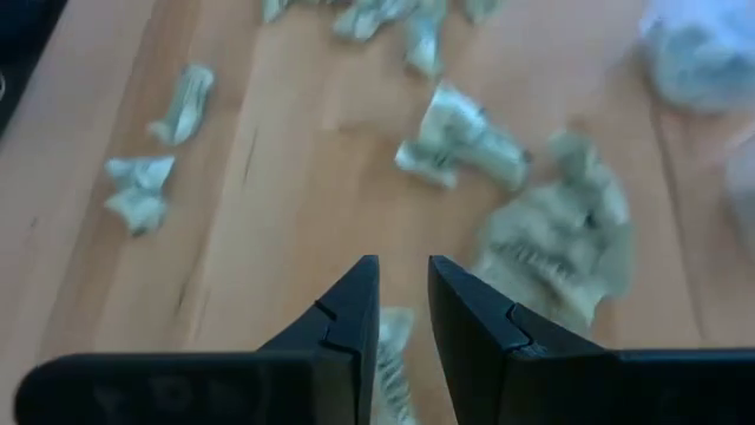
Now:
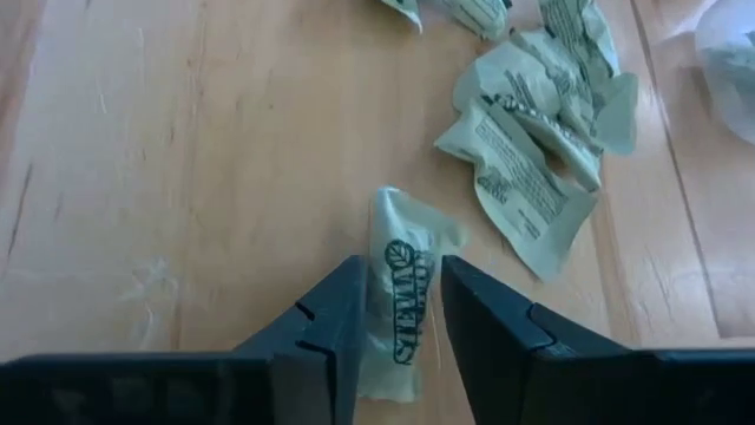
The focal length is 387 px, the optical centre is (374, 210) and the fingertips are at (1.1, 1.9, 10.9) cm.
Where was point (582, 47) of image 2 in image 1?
[594, 195]
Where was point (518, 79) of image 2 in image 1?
[526, 230]
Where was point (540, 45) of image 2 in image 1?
[551, 199]
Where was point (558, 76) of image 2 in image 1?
[563, 226]
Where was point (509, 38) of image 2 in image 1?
[524, 192]
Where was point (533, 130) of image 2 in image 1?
[535, 272]
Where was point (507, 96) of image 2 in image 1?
[515, 243]
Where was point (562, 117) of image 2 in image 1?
[564, 258]
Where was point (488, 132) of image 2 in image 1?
[497, 273]
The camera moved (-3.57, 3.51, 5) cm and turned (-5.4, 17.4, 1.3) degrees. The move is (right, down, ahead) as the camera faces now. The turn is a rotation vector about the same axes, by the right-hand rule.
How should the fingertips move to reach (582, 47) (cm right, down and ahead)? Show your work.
In image 1: (594, 195)
Lens distortion: small
Without the rotation = (594, 195) rotated by (5.4, -17.4, -1.3) degrees = (458, 158)
Shift in x = 458 - 582 = -124 px
Pixels from centre = 458 - 374 = 84 px
Depth = (focal length * move right - pixels from centre * move ahead) / shift = (387 * (-3.57) - 84 * 5) / (-124) = (-1381.59 - 420) / (-124) = -1801.59 / (-124) = 14.5 cm
Right of the camera = (x - centre x) * depth / focal length = (582 - 374) * 14.5 / 387 = 7.8 cm
Down from the camera = (y - centre y) * depth / focal length = (47 - 210) * 14.5 / 387 = -6.1 cm
Offset = (right, down, depth) - fingertips = (7.8, -6.1, 14.5) - (1.1, 1.9, 10.9) = (6.7, -8.0, 3.6) cm
Between the fingers? no
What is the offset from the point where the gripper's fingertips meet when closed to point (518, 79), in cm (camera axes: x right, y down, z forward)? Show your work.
In image 1: (526, 230)
Lens distortion: small
Without the rotation = (526, 230) rotated by (5.4, -17.4, -1.3) degrees = (401, 191)
Shift in x = 401 - 518 = -117 px
Pixels from centre = 401 - 374 = 27 px
Depth = (focal length * move right - pixels from centre * move ahead) / shift = (387 * (-3.57) - 27 * 5) / (-117) = (-1381.59 - 135) / (-117) = -1516.59 / (-117) = 13.0 cm
Right of the camera = (x - centre x) * depth / focal length = (518 - 374) * 13.0 / 387 = 4.8 cm
Down from the camera = (y - centre y) * depth / focal length = (79 - 210) * 13.0 / 387 = -4.4 cm
Offset = (right, down, depth) - fingertips = (4.8, -4.4, 13.0) - (1.1, 1.9, 10.9) = (3.7, -6.3, 2.1) cm
Between the fingers? no
